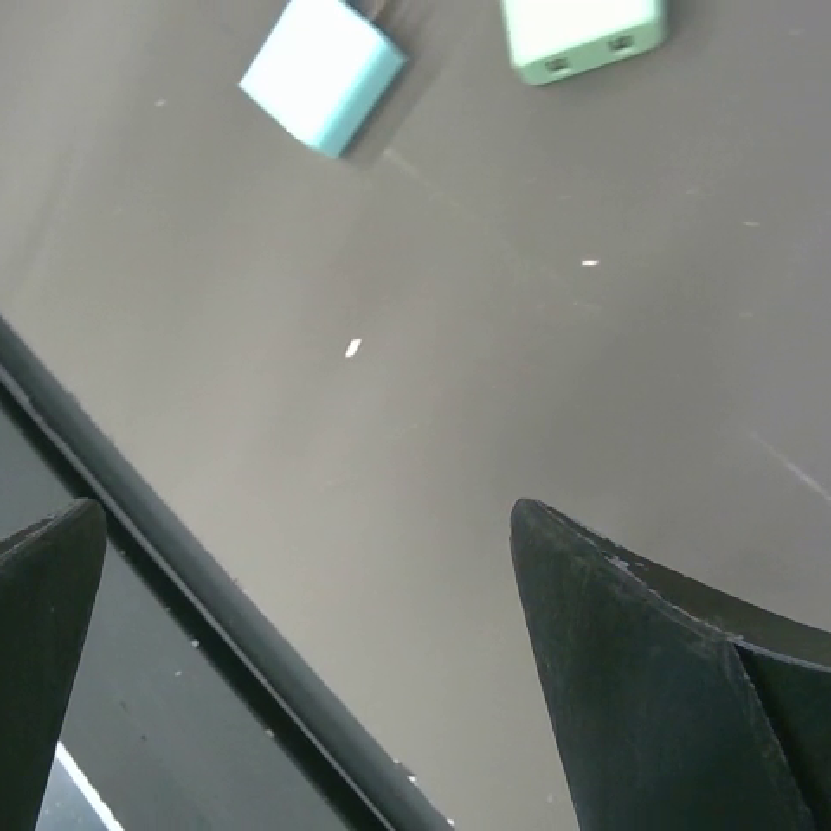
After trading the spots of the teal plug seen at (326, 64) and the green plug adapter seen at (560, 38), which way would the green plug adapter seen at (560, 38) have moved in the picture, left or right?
Left.
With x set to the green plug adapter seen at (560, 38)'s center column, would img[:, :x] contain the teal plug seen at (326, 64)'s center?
Yes.
